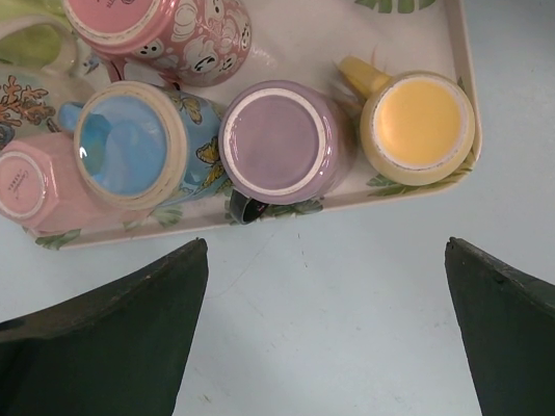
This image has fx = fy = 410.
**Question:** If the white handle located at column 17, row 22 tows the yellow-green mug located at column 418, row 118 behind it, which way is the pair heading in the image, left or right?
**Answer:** Left

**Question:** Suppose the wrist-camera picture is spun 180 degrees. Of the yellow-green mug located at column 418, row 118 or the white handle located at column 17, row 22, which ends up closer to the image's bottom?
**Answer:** The white handle

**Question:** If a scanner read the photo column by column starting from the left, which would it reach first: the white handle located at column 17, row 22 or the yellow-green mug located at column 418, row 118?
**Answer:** The white handle

